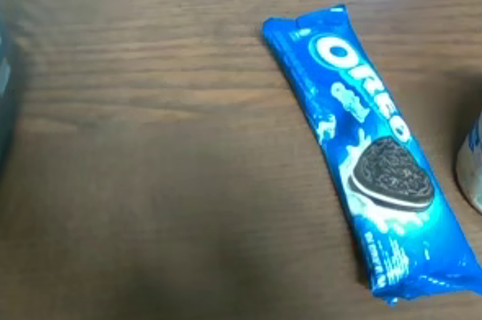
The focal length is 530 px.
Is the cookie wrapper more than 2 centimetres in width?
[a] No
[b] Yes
b
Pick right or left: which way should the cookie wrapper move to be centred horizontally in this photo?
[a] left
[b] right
a
